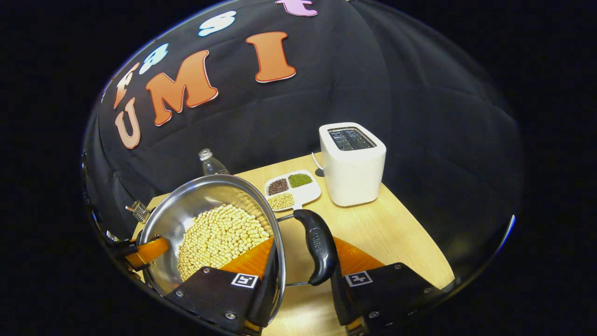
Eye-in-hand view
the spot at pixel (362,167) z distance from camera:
25.8 centimetres
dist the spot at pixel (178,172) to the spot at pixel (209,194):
53.9 centimetres
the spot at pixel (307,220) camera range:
12.4 centimetres
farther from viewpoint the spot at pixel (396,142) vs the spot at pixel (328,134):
The spot at pixel (396,142)
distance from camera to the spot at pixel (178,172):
54.4 centimetres
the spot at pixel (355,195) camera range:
29.7 centimetres
